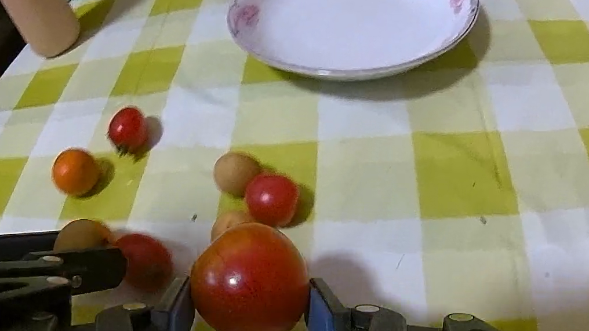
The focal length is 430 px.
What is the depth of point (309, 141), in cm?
26.2
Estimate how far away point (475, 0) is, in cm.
24.5
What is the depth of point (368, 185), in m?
0.233
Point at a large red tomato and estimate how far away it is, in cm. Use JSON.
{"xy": [250, 279], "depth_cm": 12.5}
